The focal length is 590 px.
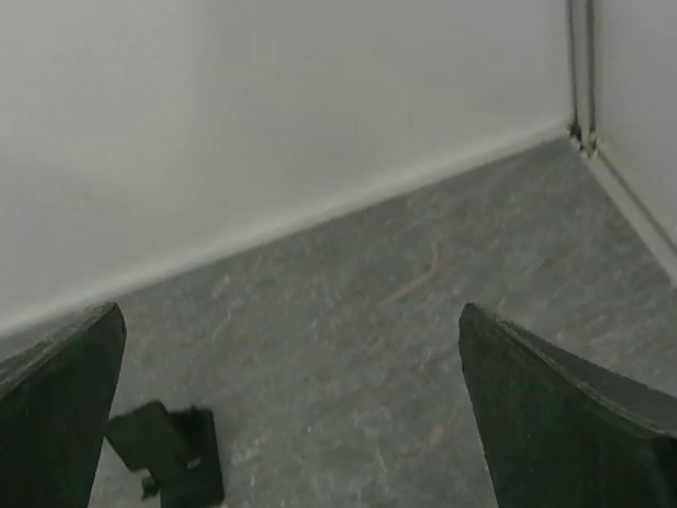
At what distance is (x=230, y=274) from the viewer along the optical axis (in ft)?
2.666

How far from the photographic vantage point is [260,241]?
83.5 cm

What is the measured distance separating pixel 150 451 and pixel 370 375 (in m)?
0.241

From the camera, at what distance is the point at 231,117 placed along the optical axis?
2.348 feet

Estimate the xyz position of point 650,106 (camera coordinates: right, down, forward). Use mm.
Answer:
(322, -153, 625)

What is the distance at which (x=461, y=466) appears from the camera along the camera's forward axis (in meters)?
0.563

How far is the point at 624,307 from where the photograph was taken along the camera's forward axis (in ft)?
1.998

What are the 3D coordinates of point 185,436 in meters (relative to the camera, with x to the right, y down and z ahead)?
(-0.152, 0.180, 0.581)

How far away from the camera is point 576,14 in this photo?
678 millimetres

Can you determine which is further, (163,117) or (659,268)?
(163,117)

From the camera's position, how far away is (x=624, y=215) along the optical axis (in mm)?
675

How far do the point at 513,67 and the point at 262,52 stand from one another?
31.1cm

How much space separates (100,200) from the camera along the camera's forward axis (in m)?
0.768

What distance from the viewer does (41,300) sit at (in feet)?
2.892

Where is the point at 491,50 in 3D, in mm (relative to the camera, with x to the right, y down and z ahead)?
(184, -245, 715)

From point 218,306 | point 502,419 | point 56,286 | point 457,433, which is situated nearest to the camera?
point 502,419

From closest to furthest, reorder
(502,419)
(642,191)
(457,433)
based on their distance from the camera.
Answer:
(502,419) < (457,433) < (642,191)

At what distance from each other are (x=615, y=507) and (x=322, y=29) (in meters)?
0.645

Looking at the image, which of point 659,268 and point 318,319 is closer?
point 659,268

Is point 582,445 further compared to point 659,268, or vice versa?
point 659,268

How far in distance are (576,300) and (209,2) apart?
0.497 m

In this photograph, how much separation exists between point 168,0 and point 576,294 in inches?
20.75

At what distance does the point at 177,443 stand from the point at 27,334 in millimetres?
444
